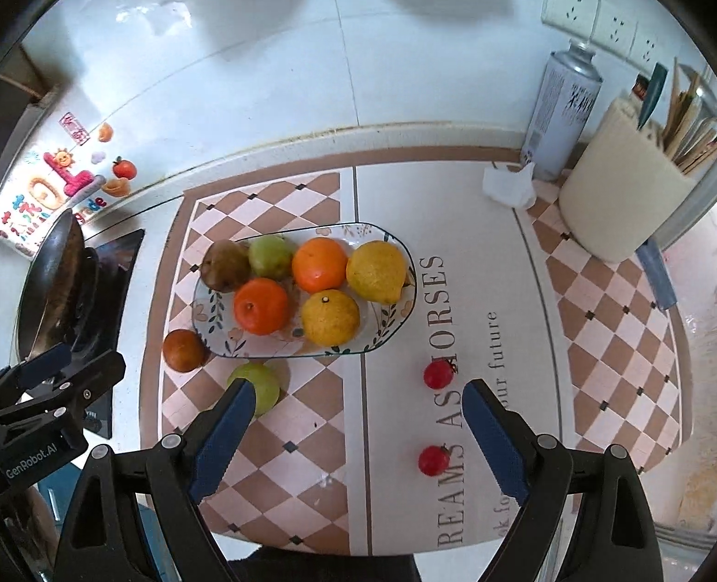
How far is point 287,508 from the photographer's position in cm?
24.4

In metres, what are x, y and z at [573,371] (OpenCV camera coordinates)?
(0.260, 0.094, 0.261)

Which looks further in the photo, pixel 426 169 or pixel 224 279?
pixel 426 169

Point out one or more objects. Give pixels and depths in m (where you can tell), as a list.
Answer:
- floral plate (212,314): 0.334 m
- dull orange (184,351): 0.287 m
- cream cylindrical holder (623,194)
- green apple (261,383): 0.261 m

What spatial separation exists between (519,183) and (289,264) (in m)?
0.340

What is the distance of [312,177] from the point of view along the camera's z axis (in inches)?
16.61

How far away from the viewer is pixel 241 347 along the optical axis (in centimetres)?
30.7

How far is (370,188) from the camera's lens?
0.397 m

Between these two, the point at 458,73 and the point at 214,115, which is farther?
the point at 214,115

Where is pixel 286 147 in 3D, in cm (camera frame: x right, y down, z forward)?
(-11.6, -23.3, 41.0)

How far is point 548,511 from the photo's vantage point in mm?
39

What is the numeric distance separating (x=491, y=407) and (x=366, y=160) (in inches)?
16.56

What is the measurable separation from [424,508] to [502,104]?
55.5 cm

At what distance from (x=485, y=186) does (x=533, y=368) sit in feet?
0.846

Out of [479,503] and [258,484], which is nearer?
[479,503]

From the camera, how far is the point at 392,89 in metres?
0.330

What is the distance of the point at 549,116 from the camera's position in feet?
0.899

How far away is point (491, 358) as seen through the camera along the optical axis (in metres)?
0.286
